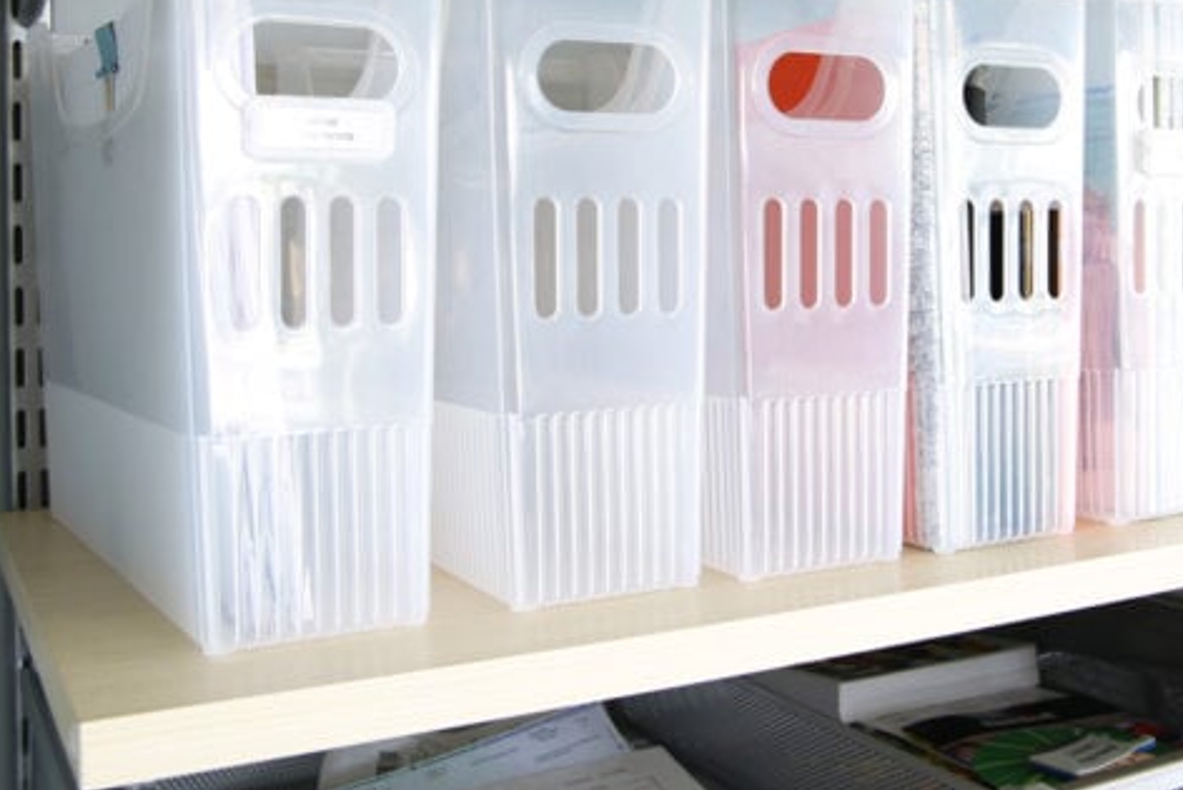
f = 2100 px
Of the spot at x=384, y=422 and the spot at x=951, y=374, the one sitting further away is the spot at x=951, y=374.
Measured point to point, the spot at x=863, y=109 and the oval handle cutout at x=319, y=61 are 23.8 cm apart.
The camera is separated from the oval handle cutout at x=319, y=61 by 87.9 cm.
